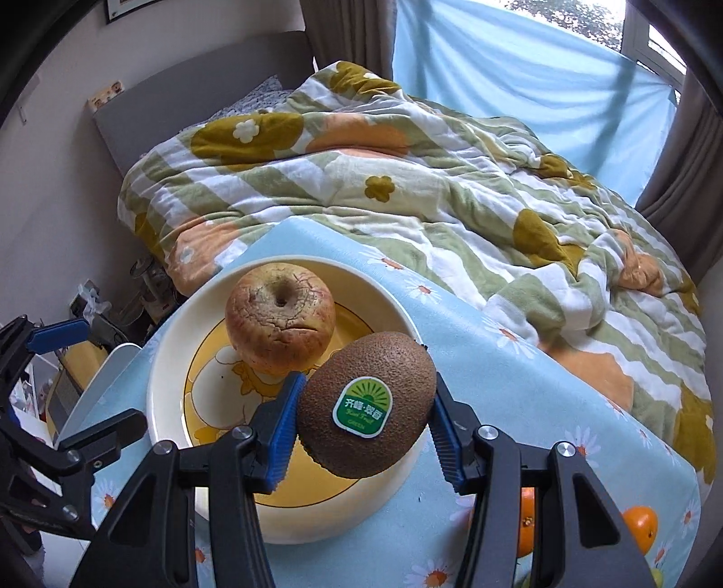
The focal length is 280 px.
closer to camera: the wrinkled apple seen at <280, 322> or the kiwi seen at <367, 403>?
the kiwi
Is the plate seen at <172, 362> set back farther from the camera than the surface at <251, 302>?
yep
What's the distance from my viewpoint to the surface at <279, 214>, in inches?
22.7 inches
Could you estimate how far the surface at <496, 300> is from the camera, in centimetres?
36.5 centimetres
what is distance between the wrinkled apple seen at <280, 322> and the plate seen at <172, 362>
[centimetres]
11.4 centimetres
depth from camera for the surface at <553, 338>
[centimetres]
35.6 centimetres
